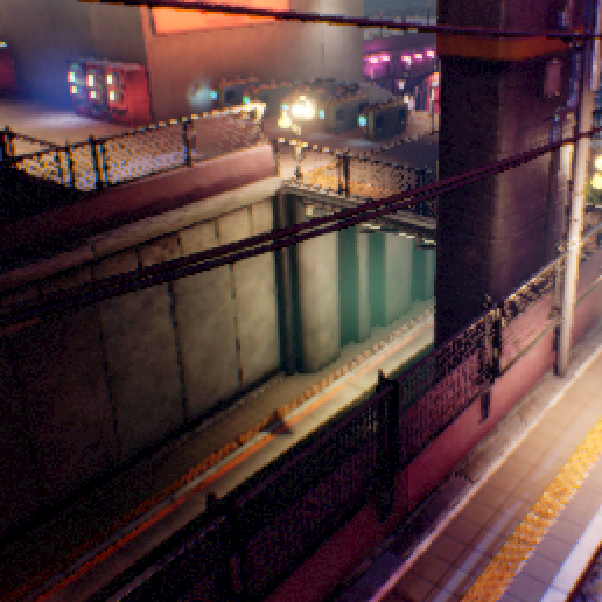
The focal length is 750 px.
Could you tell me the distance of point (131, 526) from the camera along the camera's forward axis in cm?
1863

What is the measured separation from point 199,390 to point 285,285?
3.80 metres

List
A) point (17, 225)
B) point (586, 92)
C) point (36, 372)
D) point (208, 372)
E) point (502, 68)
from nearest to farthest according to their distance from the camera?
1. point (586, 92)
2. point (502, 68)
3. point (17, 225)
4. point (36, 372)
5. point (208, 372)

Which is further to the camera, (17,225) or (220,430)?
(220,430)

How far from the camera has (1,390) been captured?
17.2m

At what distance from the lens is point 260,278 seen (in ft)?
72.4

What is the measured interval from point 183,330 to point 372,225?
20.3 feet

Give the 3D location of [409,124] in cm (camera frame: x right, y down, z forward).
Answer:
(411, -658, 2702)

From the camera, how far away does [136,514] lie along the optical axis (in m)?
18.9

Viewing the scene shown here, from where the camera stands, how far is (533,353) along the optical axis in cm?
1119

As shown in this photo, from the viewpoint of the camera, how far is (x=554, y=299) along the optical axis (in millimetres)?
11314

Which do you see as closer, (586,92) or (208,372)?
(586,92)

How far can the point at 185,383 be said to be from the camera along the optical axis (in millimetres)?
21054

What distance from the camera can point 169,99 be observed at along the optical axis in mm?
28000

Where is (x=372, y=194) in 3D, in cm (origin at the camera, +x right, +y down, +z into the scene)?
(200, -289, 1987)

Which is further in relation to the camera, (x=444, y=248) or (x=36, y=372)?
(x=36, y=372)

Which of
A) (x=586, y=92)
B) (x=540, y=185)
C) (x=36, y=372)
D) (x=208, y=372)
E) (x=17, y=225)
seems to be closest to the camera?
(x=586, y=92)

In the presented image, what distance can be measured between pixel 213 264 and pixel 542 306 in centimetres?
924

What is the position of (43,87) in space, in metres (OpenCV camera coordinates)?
(-10.17, -8.82, 32.07)

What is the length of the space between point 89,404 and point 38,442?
4.36 feet

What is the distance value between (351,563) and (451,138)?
737cm

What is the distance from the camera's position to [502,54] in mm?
11344

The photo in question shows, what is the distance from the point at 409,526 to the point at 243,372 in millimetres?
13823
